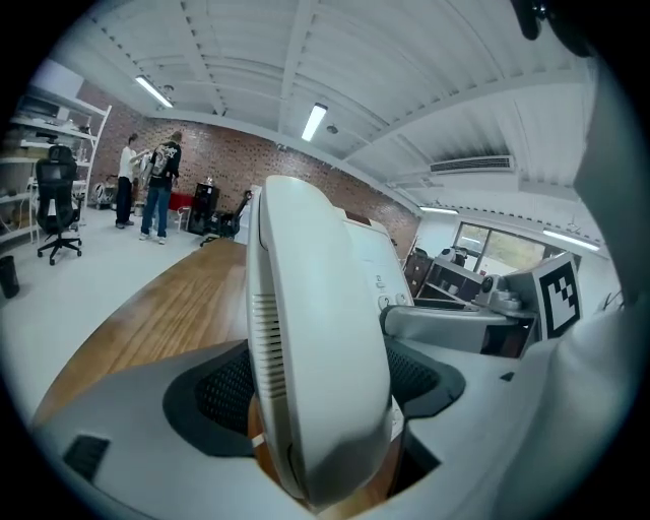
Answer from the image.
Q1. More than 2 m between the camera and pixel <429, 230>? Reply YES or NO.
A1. YES

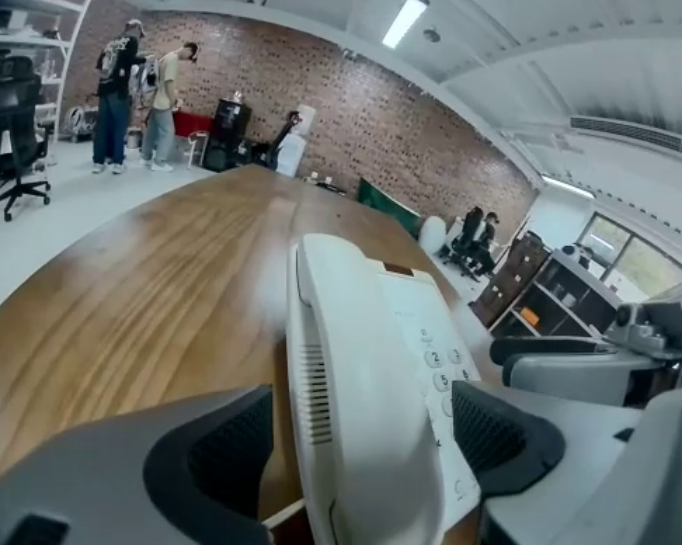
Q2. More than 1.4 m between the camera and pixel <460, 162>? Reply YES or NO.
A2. YES

